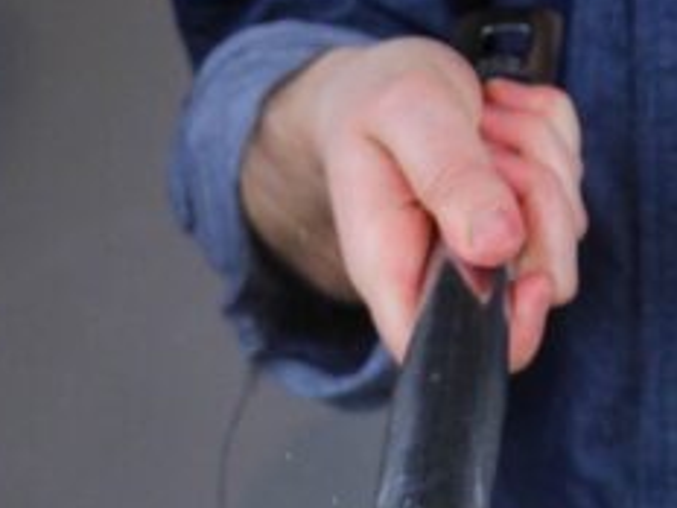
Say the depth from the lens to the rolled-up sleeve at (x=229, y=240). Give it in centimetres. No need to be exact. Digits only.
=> 121
